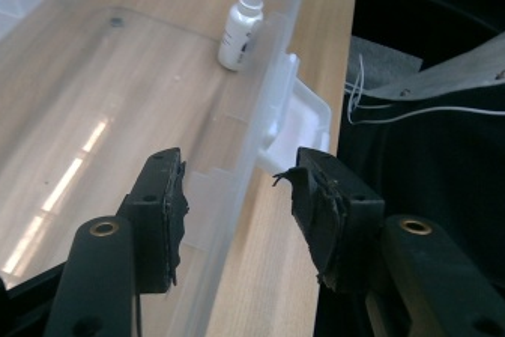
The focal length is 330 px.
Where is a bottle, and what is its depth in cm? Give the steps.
Location: (244, 14)
Edge pixels: (226, 26), (249, 36)
Size in the image = √((249 - 226)² + (36 - 26)²) = 25 px
Actual size ≈ 2.2 cm
Distance from the camera = focal length · actual size / size in the image = 330 · 2.2 / 25 = 29.0 cm
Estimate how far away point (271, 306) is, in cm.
21.6
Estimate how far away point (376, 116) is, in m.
0.35
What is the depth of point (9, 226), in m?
0.21
